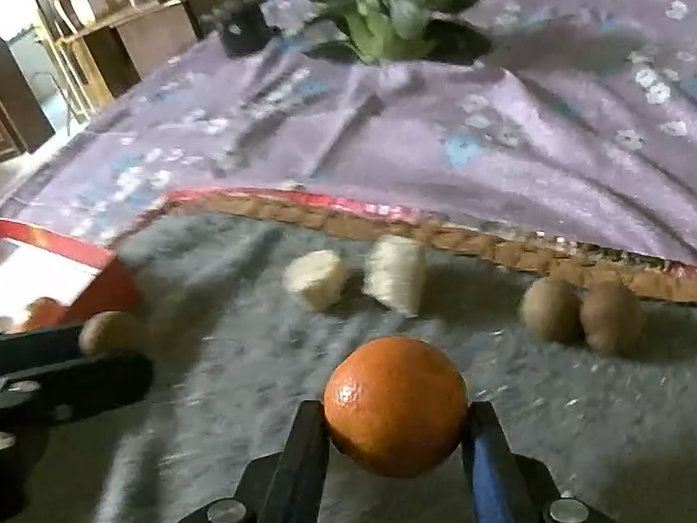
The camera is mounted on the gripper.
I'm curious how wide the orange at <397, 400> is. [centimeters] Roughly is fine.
about 3 centimeters
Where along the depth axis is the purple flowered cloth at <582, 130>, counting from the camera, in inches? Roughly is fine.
about 10 inches
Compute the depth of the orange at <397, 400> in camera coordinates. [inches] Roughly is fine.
about 4 inches
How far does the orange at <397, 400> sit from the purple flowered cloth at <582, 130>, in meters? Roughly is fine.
about 0.22 meters
